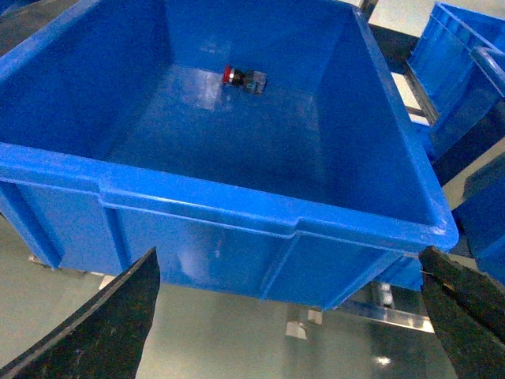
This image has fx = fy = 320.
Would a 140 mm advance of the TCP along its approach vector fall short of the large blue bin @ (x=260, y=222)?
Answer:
no
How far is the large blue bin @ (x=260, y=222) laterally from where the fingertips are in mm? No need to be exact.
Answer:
About 9 mm left.
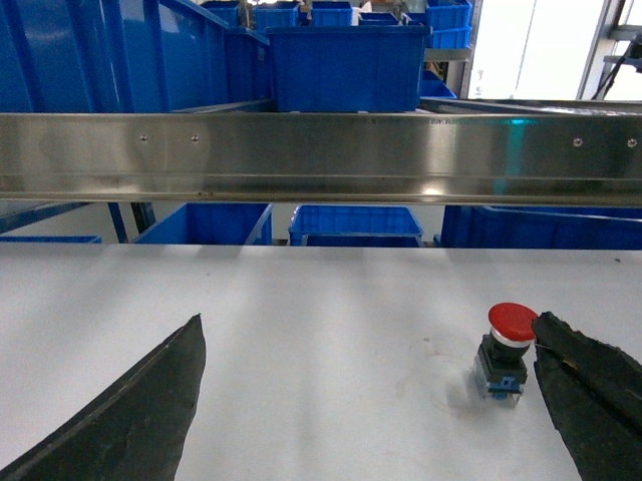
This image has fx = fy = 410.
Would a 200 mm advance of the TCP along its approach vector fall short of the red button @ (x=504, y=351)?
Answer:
no
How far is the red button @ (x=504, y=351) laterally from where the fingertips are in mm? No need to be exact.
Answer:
About 117 mm right.
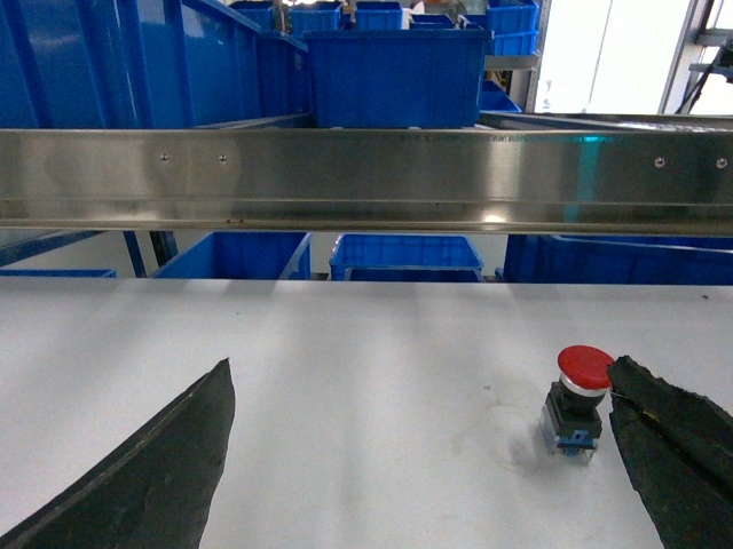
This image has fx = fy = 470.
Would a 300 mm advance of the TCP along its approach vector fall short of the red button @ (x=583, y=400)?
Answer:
no
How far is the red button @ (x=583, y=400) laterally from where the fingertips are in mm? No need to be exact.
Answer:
About 121 mm right.
